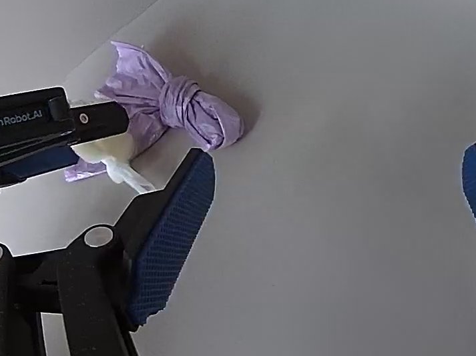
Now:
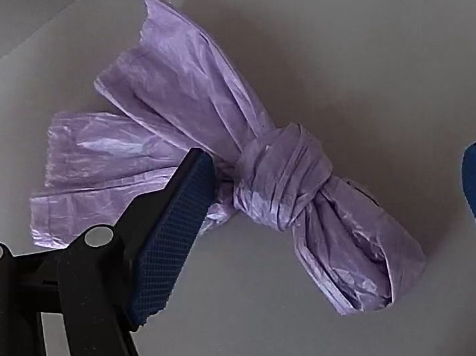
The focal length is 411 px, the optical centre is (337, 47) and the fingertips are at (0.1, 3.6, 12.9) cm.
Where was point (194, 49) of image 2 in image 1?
[165, 80]
